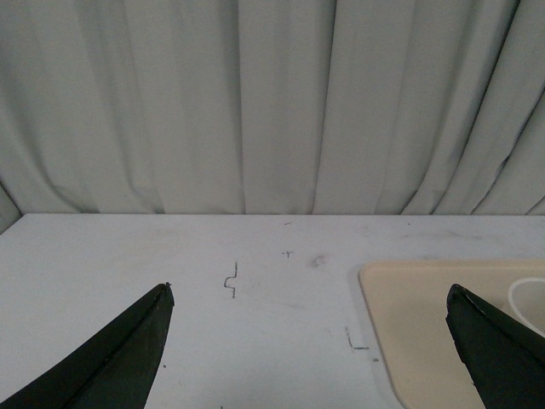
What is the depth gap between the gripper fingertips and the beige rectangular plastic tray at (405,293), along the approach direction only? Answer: Looks like 25.4 cm.
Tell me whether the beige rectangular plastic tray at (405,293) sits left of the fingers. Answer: No
